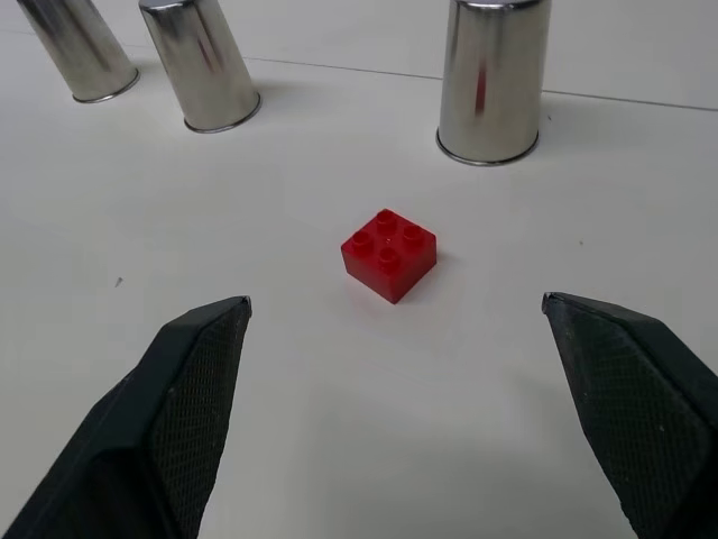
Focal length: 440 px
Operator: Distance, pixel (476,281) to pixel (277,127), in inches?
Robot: 7.0 in
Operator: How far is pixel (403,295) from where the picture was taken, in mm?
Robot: 195 mm
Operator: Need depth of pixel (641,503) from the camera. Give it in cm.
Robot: 6.8 cm
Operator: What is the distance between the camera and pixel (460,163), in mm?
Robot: 246 mm
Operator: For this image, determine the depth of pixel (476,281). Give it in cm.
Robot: 19.3 cm
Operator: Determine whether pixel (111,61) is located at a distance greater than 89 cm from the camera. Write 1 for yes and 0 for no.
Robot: 0
